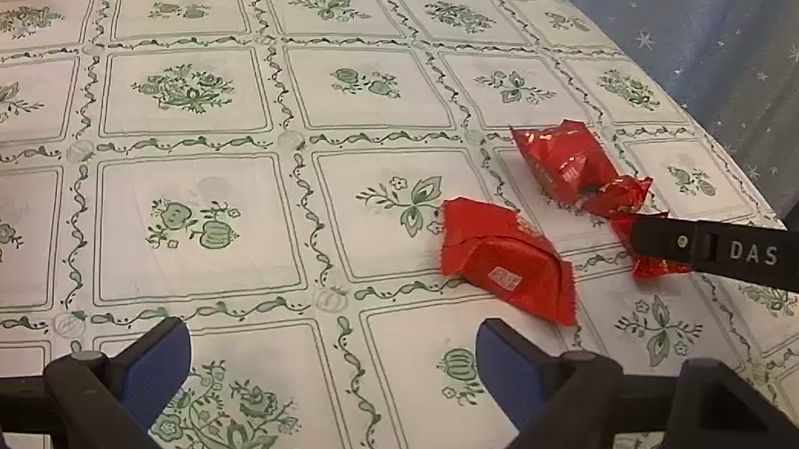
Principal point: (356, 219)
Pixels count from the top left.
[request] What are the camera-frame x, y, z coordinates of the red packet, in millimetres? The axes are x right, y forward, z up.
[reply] (68, 222, -28)
